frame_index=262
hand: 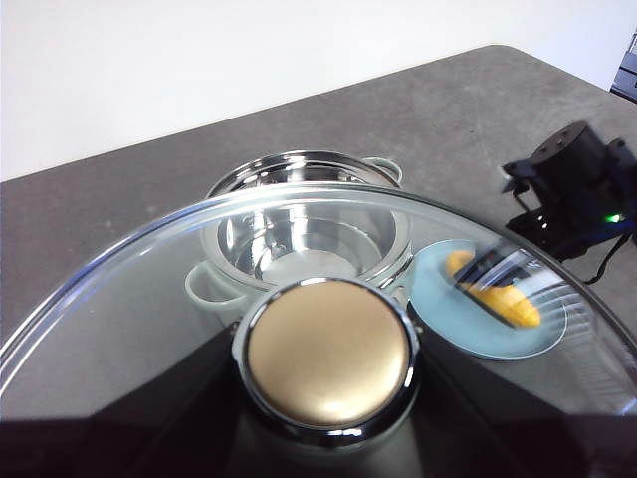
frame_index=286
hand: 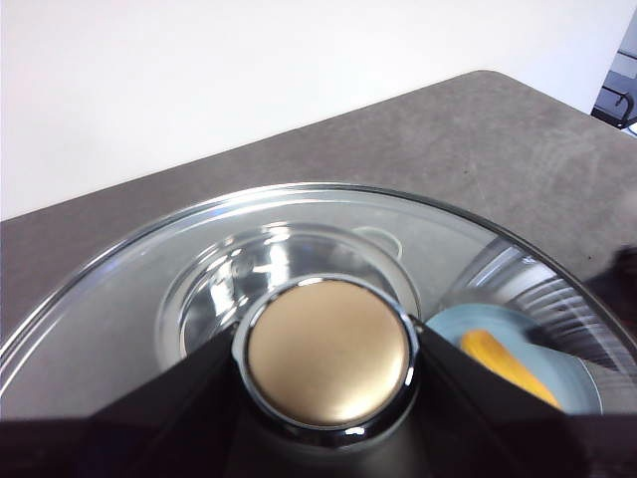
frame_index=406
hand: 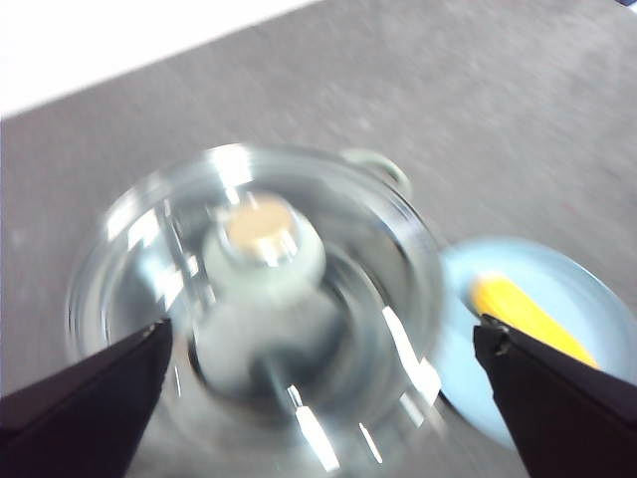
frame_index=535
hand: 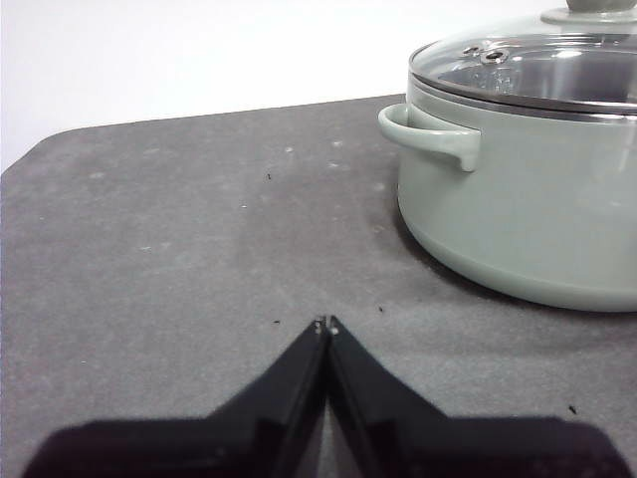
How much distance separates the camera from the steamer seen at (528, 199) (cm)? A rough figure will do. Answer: 25 cm
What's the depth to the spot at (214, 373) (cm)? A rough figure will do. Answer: 28 cm
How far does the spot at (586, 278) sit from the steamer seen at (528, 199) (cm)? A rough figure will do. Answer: 6 cm
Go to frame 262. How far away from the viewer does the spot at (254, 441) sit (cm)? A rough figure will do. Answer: 10 cm
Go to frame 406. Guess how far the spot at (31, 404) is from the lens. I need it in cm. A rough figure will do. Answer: 8 cm
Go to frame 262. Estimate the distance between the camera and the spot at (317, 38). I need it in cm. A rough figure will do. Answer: 90 cm
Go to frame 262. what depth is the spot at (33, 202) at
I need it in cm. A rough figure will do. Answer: 75 cm
